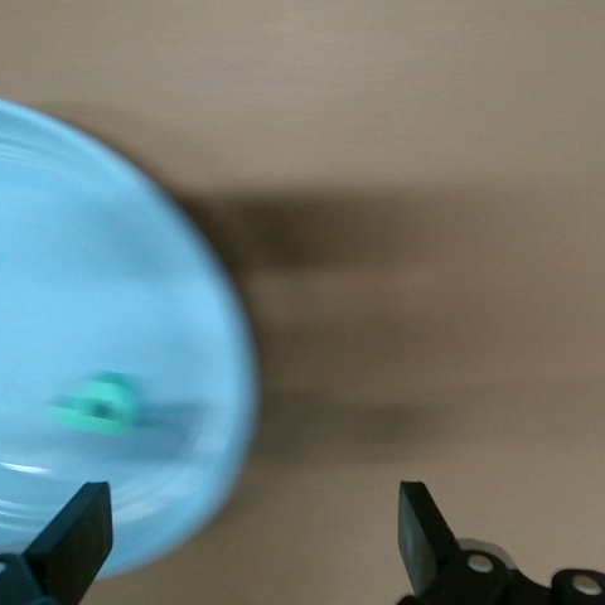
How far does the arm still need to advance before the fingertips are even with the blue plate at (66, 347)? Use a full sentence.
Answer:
The forward distance from the fingertips along the tool axis to the blue plate at (66, 347) is 3.3 cm.
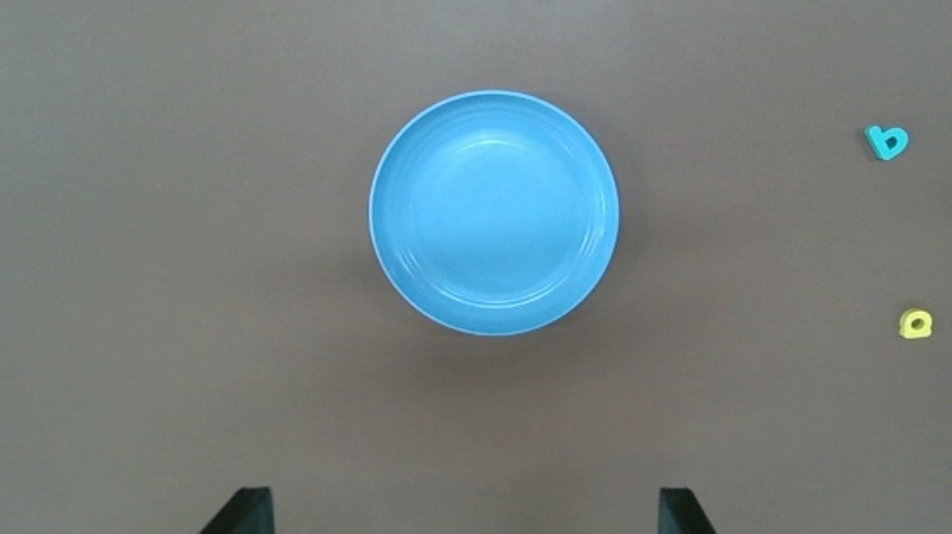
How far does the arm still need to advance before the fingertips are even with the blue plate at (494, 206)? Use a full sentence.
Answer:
The forward distance from the fingertips along the tool axis to the blue plate at (494, 206) is 37.8 cm.
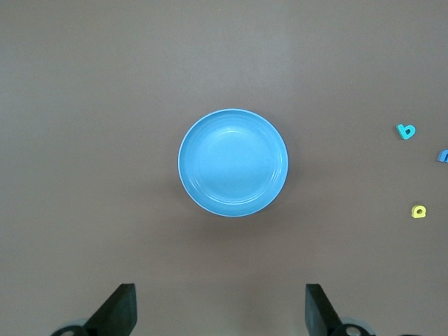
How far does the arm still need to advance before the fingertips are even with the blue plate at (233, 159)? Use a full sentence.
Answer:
The forward distance from the fingertips along the tool axis to the blue plate at (233, 159) is 37.7 cm.
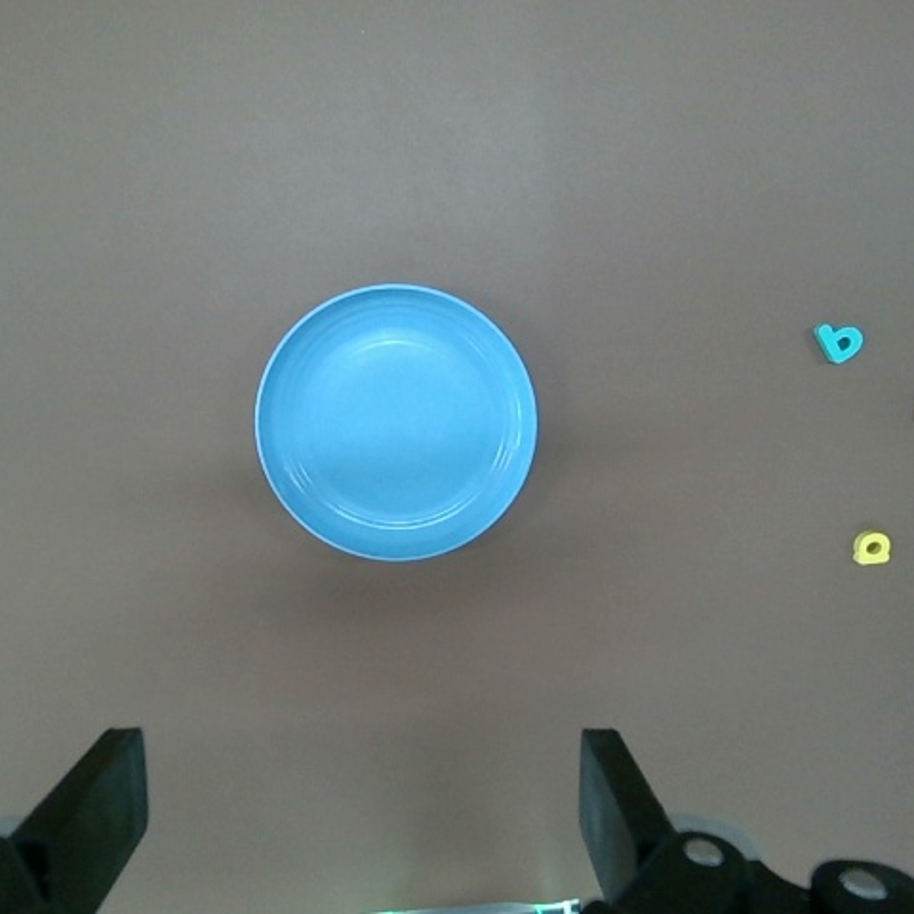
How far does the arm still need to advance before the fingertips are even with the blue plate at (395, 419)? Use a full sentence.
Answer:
The forward distance from the fingertips along the tool axis to the blue plate at (395, 419) is 37.9 cm.
